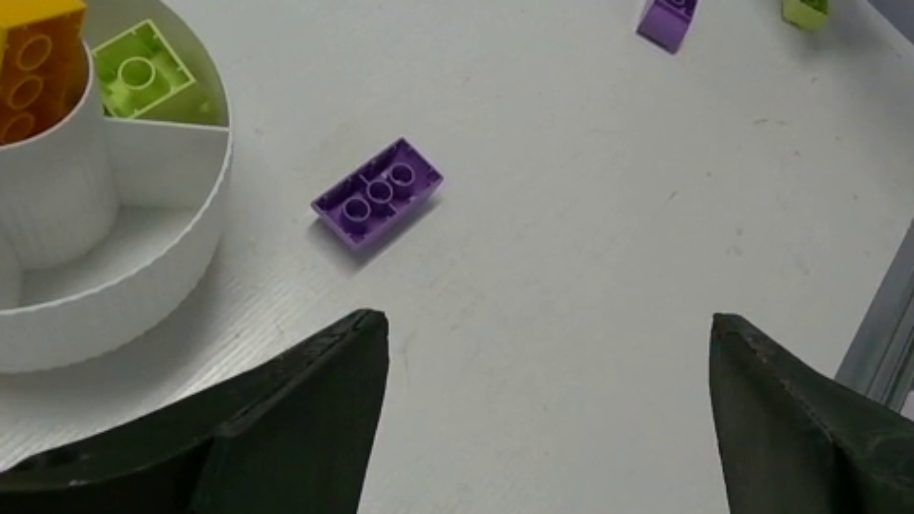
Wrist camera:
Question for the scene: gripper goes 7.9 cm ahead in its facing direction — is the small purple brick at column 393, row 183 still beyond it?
Yes
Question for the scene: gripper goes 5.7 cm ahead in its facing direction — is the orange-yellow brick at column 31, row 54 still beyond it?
Yes
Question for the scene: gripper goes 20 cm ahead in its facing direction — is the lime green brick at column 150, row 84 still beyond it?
No
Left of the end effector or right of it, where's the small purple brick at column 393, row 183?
Left
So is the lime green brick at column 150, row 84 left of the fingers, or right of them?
Left
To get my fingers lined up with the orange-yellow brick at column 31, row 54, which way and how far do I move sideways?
Left 16.3 cm
